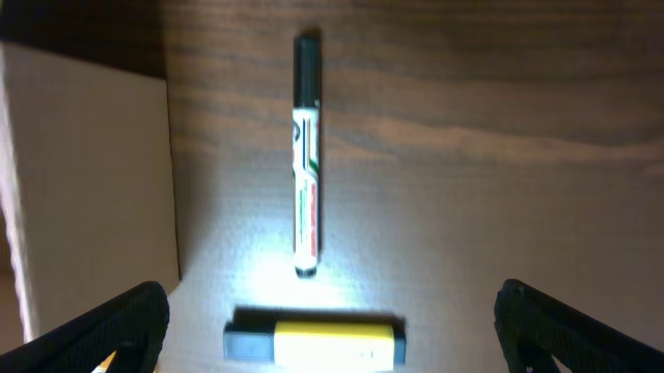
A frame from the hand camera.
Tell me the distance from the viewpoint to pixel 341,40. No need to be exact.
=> 0.19 m.
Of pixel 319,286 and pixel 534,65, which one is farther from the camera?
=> Pixel 319,286.
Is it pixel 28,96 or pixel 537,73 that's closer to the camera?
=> Pixel 28,96.
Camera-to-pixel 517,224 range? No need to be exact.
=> 0.20 m.
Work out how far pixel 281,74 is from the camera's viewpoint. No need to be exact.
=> 0.19 m.
